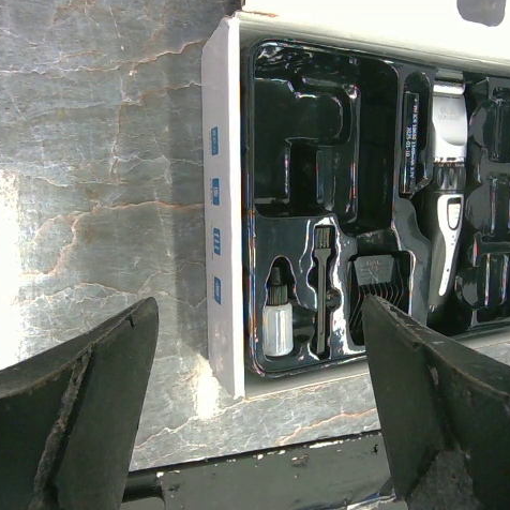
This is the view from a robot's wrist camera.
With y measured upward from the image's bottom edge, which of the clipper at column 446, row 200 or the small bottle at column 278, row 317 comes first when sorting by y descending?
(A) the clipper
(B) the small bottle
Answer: A
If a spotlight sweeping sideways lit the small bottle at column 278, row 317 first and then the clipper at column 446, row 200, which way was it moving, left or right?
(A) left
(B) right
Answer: B
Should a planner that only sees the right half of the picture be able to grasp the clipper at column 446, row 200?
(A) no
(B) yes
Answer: B
